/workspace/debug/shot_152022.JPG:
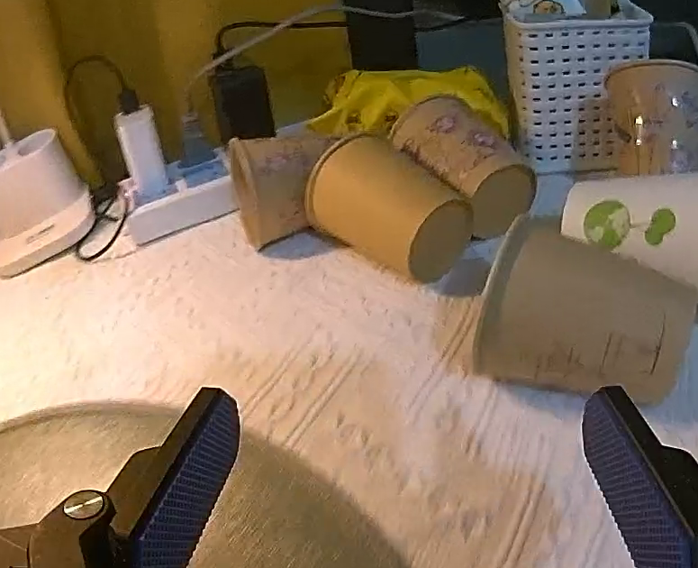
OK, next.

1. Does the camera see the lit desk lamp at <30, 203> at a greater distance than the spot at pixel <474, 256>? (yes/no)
Yes.
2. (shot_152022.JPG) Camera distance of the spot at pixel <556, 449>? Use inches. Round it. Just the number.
8
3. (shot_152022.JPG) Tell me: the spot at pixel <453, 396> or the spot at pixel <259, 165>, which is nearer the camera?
spot at pixel <453, 396>
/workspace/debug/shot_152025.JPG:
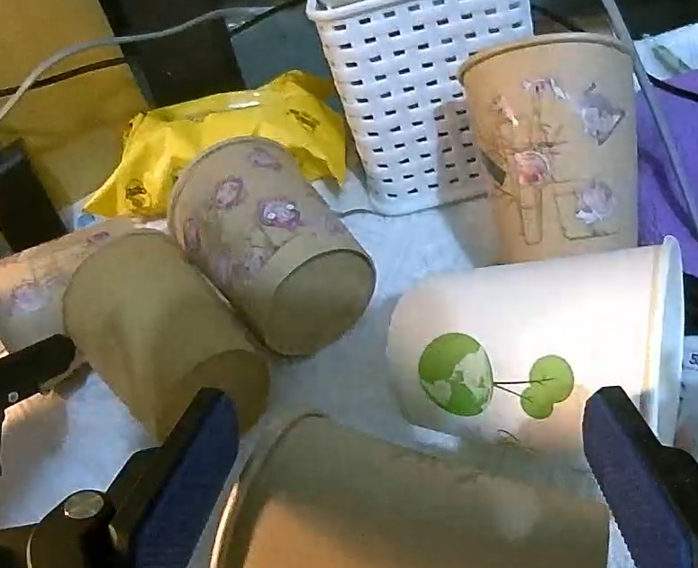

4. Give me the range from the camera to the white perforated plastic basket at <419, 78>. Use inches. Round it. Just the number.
9
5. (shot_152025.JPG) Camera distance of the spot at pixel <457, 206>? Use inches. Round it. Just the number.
11
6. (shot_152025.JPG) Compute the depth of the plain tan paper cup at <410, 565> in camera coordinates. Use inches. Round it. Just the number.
4
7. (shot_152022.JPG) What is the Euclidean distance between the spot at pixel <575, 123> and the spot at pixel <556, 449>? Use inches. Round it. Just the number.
10
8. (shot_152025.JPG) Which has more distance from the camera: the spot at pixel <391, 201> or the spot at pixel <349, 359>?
spot at pixel <391, 201>
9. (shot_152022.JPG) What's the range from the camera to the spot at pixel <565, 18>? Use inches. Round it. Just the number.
13
